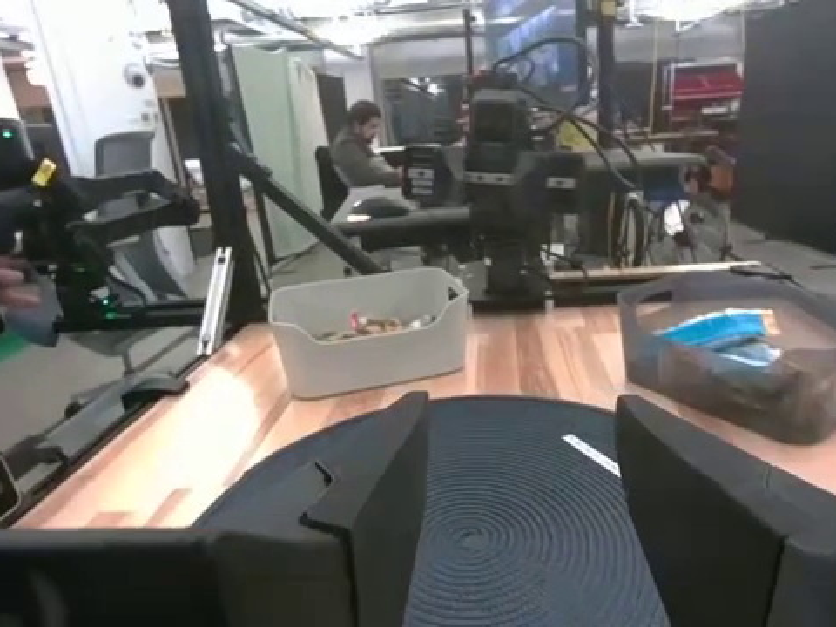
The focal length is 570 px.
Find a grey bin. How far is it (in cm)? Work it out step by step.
Position in the image: (331, 368)
Opposite edges: (277, 346), (469, 313)
Span in the image = sqrt((469 - 277)^2 + (346 - 313)^2) = 195 px
Actual span: about 18.7 cm
Depth = focal length * actual span / span in the image = 570 * 18.7 / 195 = 54.7 cm
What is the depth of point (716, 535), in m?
0.070
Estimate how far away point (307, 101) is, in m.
4.515
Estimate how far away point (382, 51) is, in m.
4.554
